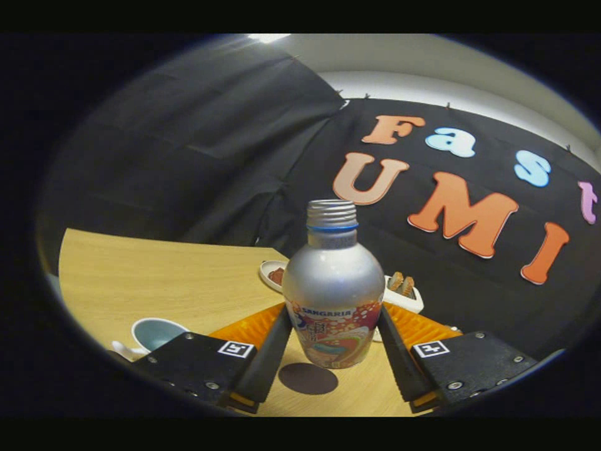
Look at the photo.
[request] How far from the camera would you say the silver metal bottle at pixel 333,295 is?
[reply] 9.9 cm
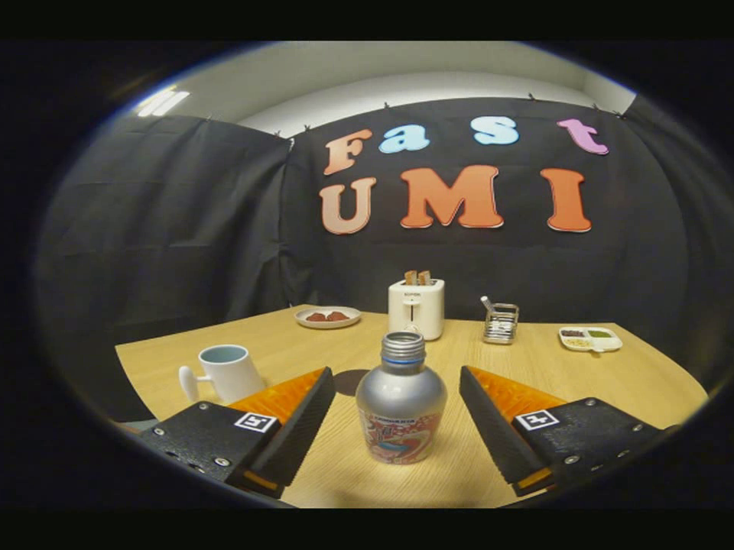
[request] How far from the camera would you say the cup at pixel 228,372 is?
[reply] 29.3 cm
